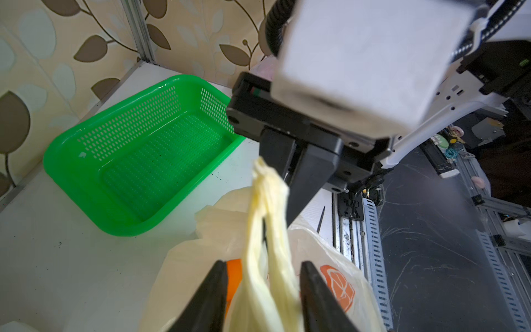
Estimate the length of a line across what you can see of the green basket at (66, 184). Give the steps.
True span ≈ 26.1 cm
Opposite edges: (110, 107), (191, 191)
Span in the image = √((191 - 110)² + (191 - 107)²) = 117 px
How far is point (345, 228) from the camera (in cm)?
48.3
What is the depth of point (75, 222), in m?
0.380
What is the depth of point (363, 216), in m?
0.504
